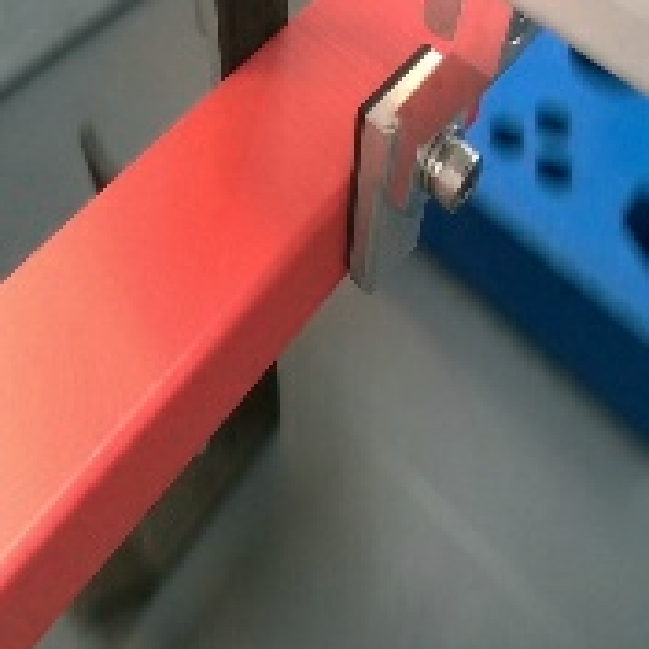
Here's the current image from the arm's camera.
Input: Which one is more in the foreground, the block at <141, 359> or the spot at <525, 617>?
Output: the block at <141, 359>
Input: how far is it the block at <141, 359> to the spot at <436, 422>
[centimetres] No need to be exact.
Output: 20 cm
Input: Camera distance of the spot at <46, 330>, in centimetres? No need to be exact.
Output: 11 cm
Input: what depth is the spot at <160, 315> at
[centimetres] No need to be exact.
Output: 12 cm
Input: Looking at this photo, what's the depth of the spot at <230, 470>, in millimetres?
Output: 263 mm
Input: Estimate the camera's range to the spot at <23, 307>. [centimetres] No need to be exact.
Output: 12 cm
